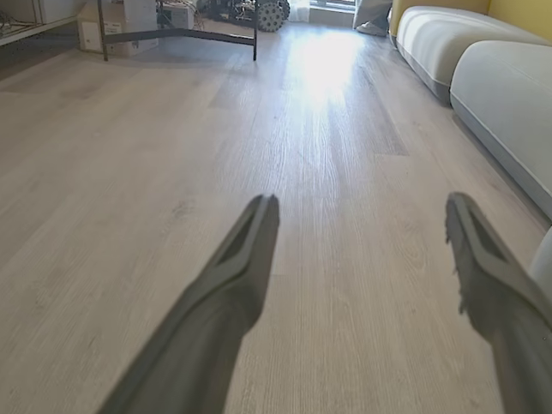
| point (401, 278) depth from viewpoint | 0.8m |
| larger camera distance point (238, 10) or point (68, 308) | point (238, 10) |
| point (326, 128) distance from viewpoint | 1.5m |
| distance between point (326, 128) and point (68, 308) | 1.0m |
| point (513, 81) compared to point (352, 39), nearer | point (513, 81) |
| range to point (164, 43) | 2.4m |
